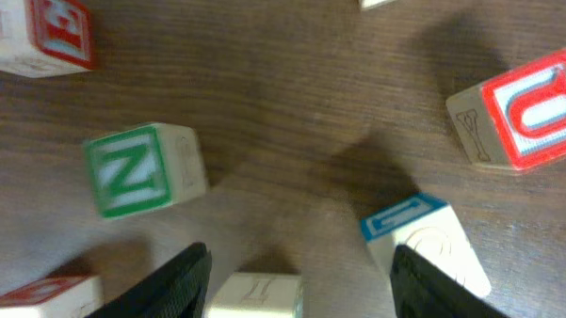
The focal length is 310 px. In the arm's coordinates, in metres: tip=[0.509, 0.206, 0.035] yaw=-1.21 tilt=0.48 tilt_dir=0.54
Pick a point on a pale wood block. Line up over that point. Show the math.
Pale wood block: pixel (145, 159)
Spot straight below the gripper: (307, 229)
Offset right in the picture ≈ -0.058 m
Offset up in the picture ≈ 0.030 m
Picture right, in the arm's axes = (cos(yaw), sin(yaw)) = (cos(-1.21), sin(-1.21)) = (0.353, -0.936)
Picture up, in the arm's axes = (-sin(yaw), cos(yaw)) = (0.936, 0.353)
Move = offset right * picture right + offset up * picture up = -0.058 * (0.353, -0.936) + 0.030 * (0.936, 0.353) = (0.008, 0.065) m
Goal = tip + move = (0.509, 0.206) + (0.008, 0.065) = (0.517, 0.271) m
Distance to move = sqrt(0.008^2 + 0.065^2) = 0.065 m
Lined up before moving (within 0.02 m)? 0.065 >= 0.02, so no
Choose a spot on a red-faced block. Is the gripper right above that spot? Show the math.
Red-faced block: pixel (525, 116)
Spot straight below the gripper: (307, 229)
Offset right in the picture ≈ 0.074 m
Offset up in the picture ≈ 0.045 m
Picture right, in the arm's axes = (cos(yaw), sin(yaw)) = (cos(-1.21), sin(-1.21)) = (0.353, -0.936)
Picture up, in the arm's axes = (-sin(yaw), cos(yaw)) = (0.936, 0.353)
Move = offset right * picture right + offset up * picture up = 0.074 * (0.353, -0.936) + 0.045 * (0.936, 0.353) = (0.068, -0.053) m
Goal = tip + move = (0.509, 0.206) + (0.068, -0.053) = (0.577, 0.153) m
Distance to move = sqrt(0.068^2 + (-0.053)^2) = 0.086 m
Lined up (within 0.02 m)? 0.086 >= 0.02, so no
